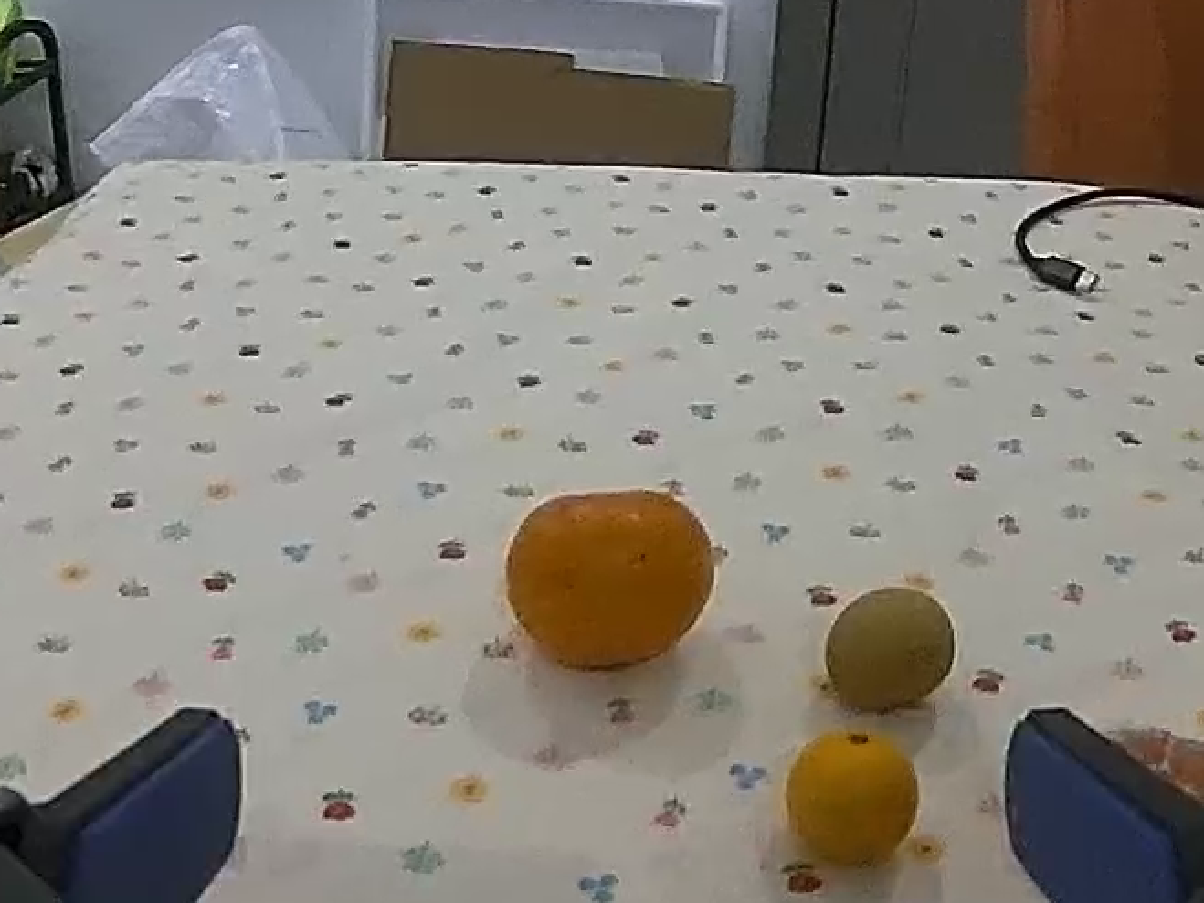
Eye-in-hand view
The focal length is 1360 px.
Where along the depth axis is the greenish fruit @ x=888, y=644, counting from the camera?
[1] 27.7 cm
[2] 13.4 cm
[1] 27.7 cm

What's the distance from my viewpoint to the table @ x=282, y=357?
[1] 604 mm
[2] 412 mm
[2] 412 mm

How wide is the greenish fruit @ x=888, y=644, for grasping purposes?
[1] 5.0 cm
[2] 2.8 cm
[2] 2.8 cm

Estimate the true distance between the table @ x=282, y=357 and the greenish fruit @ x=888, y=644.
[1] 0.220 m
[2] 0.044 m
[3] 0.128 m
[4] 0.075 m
[1] 0.220 m

